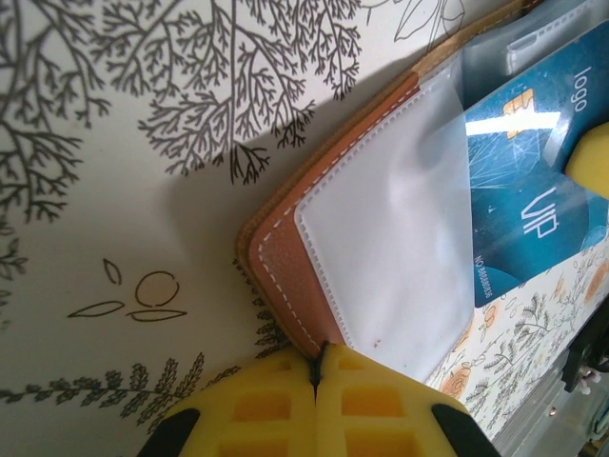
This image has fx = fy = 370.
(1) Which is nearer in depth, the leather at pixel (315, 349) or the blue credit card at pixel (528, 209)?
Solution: The leather
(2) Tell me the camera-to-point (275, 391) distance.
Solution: Approximately 0.071 m
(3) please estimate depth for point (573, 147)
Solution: Approximately 0.107 m
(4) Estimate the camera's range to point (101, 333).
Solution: Approximately 0.062 m
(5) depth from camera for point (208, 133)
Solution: Approximately 0.062 m
